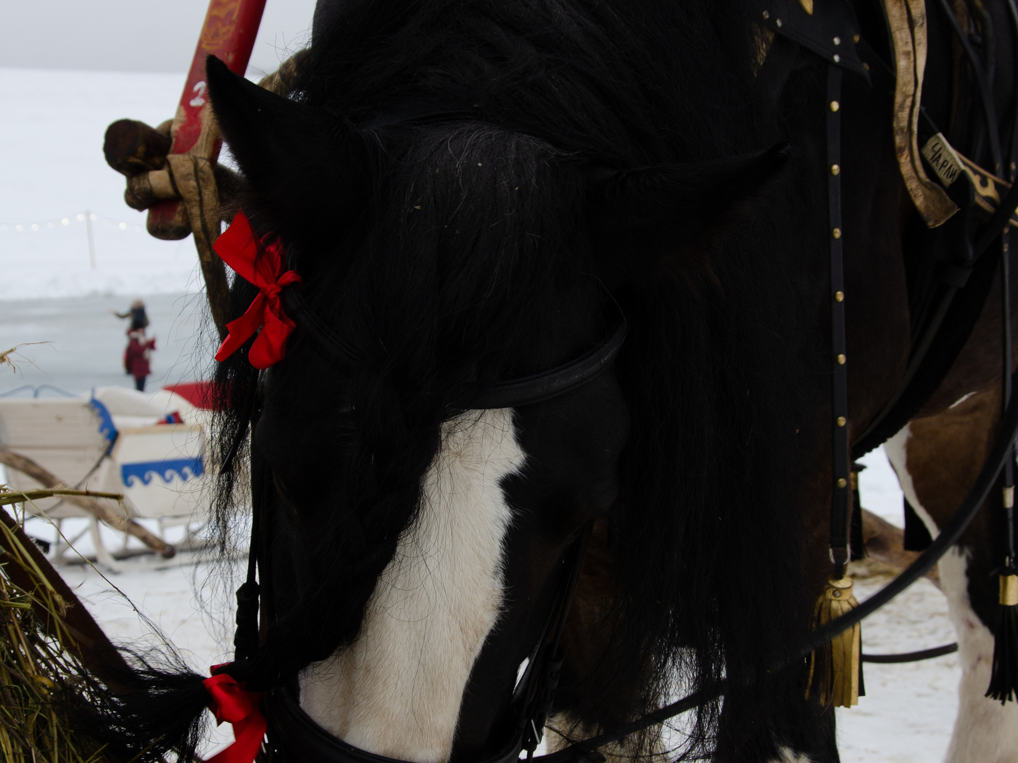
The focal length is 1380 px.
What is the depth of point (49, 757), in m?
0.987
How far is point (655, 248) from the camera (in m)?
0.954
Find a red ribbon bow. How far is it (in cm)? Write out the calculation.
Position in the image: (267, 298)
Opposite edges: (242, 211), (265, 366)
Size in pixels = √((265 − 242)² + (366 − 211)²) = 157 px
True size ≈ 11.1 cm
Depth = focal length × true size / size in pixels = 1380 × 11.1 / 157 = 97.6 cm
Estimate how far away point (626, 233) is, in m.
0.944
